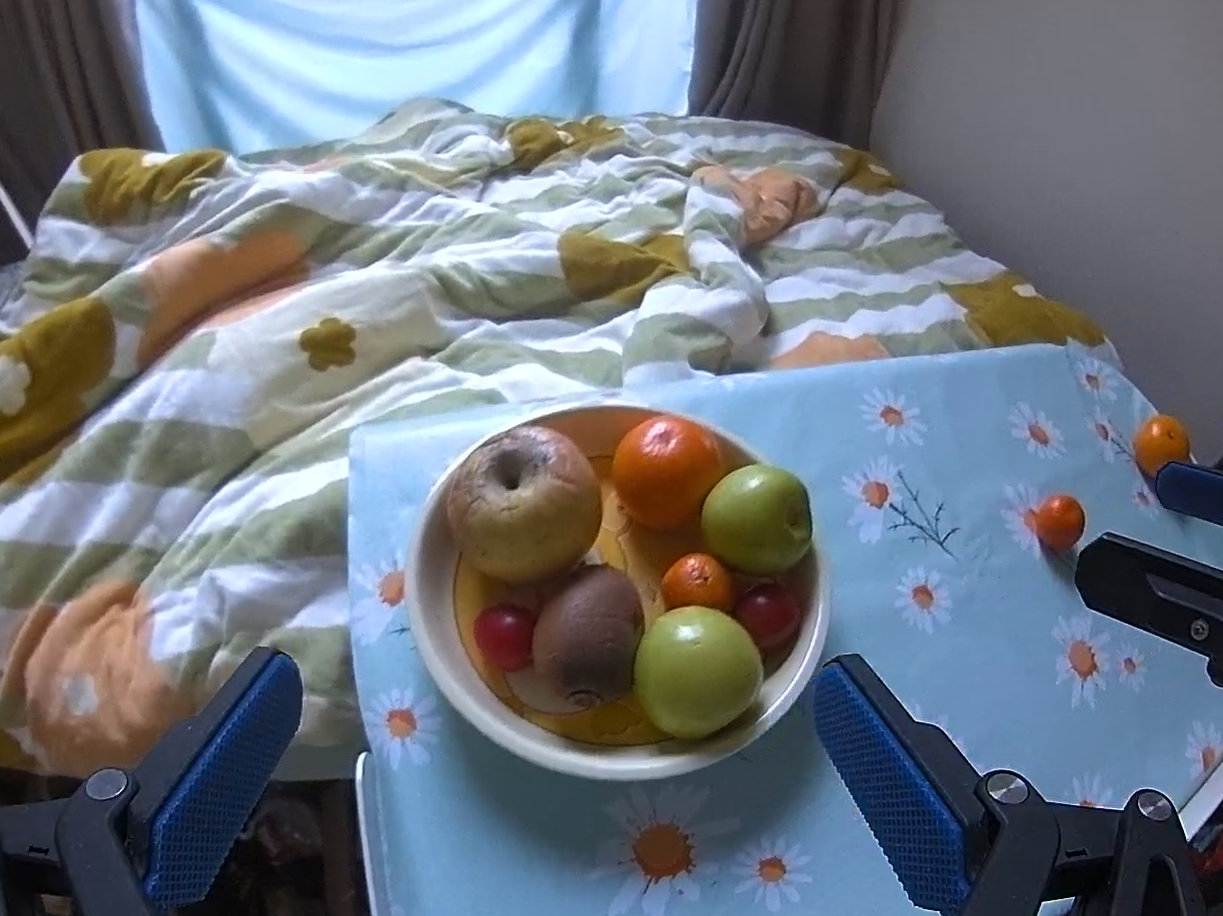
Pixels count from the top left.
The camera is twenty-eight centimetres above the tabletop.
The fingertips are fifteen centimetres off the tabletop.
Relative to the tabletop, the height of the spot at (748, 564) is four centimetres.
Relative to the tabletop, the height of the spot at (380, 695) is zero centimetres.
